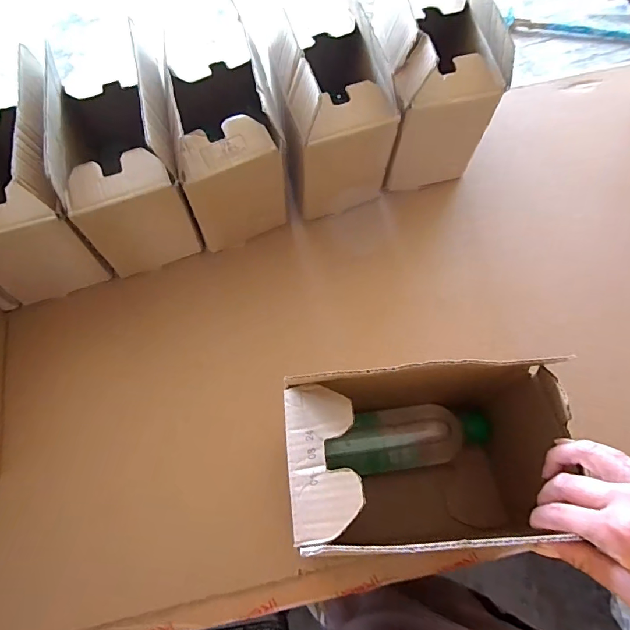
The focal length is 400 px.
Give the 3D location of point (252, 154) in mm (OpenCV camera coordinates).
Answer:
(-77, -197, 484)

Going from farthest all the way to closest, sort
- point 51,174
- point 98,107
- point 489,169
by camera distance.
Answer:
1. point 489,169
2. point 98,107
3. point 51,174

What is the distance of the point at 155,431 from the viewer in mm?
599

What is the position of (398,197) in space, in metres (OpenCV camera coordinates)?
(0.132, -0.192, 0.660)

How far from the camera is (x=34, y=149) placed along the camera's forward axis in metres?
0.42

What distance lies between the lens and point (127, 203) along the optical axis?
51.1cm

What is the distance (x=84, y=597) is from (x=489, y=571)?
3.317 feet

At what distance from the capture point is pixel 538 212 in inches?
25.42

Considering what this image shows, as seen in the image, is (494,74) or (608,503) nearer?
(608,503)

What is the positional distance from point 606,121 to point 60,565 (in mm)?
1060

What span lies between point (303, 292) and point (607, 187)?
1.606 ft

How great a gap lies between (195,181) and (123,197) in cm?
9.0

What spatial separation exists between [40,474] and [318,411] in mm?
416

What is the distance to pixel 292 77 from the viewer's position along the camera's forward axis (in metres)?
0.49

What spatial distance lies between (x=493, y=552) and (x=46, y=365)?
0.61m

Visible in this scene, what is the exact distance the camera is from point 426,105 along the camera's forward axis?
20.20 inches

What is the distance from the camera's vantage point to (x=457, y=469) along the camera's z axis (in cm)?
49.4

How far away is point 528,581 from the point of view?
1100 millimetres

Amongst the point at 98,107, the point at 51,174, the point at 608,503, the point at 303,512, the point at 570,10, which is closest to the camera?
the point at 608,503

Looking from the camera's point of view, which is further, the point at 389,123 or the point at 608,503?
the point at 389,123

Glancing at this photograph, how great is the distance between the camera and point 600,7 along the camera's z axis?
206.1cm

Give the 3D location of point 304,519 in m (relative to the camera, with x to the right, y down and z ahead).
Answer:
(-0.009, 0.158, 0.321)
